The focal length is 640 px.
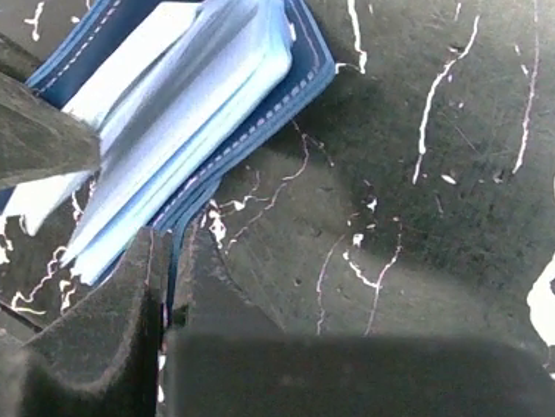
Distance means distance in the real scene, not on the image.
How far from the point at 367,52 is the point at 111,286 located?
0.133 m

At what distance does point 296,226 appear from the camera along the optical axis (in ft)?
0.752

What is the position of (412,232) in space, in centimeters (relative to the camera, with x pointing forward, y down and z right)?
(21.5, 0.7, 4.3)

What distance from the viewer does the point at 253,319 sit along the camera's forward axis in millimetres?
92

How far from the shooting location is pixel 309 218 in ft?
0.744

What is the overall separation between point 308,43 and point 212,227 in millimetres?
95

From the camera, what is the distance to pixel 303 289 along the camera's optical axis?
23.4 centimetres

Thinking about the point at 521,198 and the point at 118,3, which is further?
the point at 521,198

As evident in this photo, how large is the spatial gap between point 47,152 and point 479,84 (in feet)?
0.421

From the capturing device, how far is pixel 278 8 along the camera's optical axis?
0.170 metres

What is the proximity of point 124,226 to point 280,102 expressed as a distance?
55 mm

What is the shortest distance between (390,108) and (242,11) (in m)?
0.064

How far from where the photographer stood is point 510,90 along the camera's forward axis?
0.638 ft

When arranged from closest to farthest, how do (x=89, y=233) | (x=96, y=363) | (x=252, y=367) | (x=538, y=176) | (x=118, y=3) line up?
(x=252, y=367)
(x=96, y=363)
(x=118, y=3)
(x=89, y=233)
(x=538, y=176)

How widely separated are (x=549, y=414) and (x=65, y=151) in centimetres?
15.8

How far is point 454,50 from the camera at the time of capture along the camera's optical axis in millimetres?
197

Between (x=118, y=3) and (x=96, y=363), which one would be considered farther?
(x=118, y=3)

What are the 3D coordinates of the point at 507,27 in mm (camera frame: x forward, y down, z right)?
(190, -53, 66)

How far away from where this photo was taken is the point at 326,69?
16.0cm

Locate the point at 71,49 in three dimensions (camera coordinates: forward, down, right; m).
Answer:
(0.153, -0.040, -0.052)

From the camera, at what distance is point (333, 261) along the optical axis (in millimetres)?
227

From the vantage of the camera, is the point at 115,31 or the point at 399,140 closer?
the point at 115,31

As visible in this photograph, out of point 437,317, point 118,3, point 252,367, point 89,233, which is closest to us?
point 252,367
